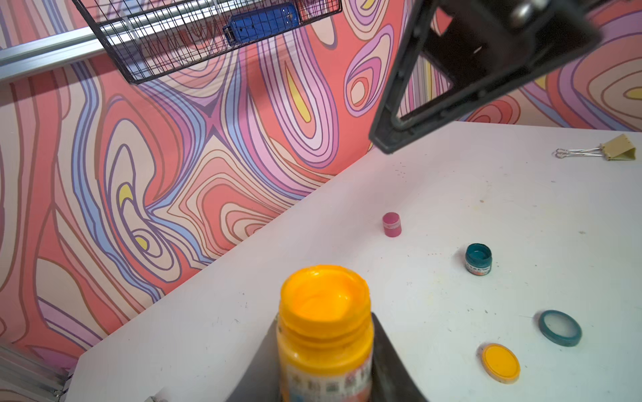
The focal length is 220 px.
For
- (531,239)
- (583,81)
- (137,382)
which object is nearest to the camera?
(531,239)

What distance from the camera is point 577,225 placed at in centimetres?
34.3

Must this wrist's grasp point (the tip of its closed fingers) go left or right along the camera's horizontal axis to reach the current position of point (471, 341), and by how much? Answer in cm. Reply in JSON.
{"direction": "right", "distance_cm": 18.3}

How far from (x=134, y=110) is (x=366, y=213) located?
509mm

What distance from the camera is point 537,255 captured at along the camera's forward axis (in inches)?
12.91

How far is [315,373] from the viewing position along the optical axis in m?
0.06

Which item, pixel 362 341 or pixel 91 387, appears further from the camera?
pixel 91 387

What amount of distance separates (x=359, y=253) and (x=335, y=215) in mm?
136

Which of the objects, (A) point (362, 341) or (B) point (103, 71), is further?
(B) point (103, 71)

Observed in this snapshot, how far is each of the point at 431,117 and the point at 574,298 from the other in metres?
0.33

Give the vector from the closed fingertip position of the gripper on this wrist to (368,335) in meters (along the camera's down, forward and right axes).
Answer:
(-0.010, -0.025, 0.014)

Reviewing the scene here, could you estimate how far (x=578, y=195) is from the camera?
1.249 ft

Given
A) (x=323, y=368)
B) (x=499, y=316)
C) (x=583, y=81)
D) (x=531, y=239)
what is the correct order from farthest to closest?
(x=583, y=81), (x=531, y=239), (x=499, y=316), (x=323, y=368)

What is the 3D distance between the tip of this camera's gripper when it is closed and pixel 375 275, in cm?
31.8

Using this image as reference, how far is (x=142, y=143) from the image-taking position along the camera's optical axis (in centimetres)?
44.9

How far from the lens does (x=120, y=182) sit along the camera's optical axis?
44.6cm

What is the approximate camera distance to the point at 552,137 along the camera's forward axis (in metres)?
0.51

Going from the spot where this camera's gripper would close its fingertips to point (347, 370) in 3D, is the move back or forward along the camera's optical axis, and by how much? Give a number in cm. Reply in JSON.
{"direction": "back", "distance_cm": 3.1}

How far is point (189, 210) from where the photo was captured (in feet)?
1.73

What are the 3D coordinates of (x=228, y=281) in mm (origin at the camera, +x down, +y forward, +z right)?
(173, 496, -207)

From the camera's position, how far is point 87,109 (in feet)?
1.30

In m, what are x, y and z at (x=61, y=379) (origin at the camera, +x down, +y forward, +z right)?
(0.344, 0.455, -0.528)

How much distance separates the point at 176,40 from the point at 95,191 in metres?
0.31

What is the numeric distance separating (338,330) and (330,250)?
16.27 inches

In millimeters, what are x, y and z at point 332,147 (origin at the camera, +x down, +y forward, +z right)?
(-145, 700, 33)

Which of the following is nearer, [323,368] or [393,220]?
[323,368]

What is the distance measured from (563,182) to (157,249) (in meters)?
0.83
